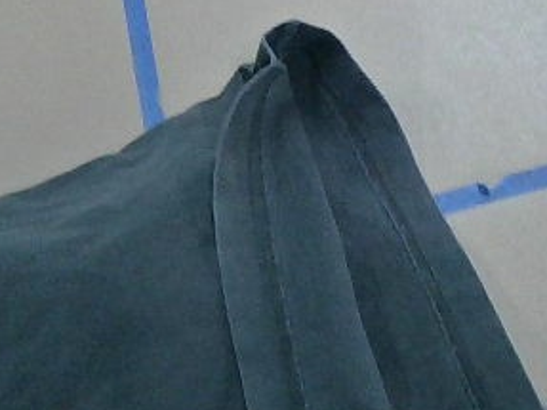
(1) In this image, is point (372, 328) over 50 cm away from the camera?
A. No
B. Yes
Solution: A
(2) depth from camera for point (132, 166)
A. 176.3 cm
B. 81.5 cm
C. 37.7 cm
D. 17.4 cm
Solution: C
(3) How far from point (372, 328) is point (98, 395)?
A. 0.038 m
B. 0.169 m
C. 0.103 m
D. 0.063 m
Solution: C
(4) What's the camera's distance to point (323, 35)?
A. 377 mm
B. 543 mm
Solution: A
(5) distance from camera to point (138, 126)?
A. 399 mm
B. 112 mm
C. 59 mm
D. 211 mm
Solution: A
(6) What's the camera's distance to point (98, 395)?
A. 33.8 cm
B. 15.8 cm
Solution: A
